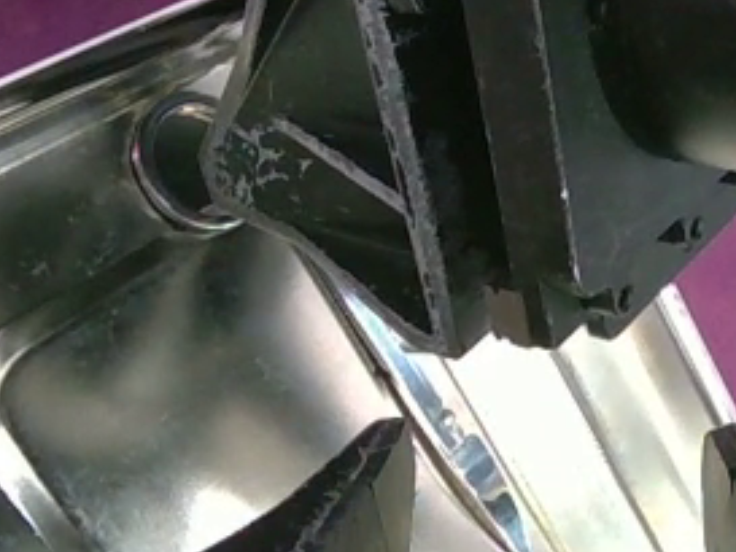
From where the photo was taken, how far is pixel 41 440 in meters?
0.200

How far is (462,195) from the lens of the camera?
14.1cm

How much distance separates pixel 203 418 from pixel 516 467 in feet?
0.264

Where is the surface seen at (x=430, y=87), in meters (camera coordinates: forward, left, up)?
(0.132, -0.008, 0.023)

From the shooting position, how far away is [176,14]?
0.176 metres

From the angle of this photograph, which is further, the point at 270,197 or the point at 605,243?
the point at 270,197

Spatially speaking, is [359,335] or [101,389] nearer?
[101,389]

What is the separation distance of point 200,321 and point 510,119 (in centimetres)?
11.3

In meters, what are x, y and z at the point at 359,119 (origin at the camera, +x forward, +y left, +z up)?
(0.169, 0.001, 0.025)

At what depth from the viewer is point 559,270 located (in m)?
0.128

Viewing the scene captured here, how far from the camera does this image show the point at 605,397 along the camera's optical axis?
10.71 inches

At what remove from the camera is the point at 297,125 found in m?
0.180

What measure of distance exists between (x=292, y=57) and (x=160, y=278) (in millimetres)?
63

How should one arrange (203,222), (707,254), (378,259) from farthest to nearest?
(707,254), (203,222), (378,259)

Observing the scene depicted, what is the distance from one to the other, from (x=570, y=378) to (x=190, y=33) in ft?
0.442

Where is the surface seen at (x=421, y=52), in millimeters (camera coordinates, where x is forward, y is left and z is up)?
(130, -7, 27)

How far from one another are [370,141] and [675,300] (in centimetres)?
14.1

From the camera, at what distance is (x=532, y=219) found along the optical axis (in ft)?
0.416

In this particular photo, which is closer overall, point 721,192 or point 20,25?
point 721,192

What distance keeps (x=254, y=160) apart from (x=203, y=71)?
41 mm

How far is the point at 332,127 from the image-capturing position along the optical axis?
0.174 metres

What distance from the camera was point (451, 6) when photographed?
128 millimetres

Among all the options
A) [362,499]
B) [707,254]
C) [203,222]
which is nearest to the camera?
[362,499]
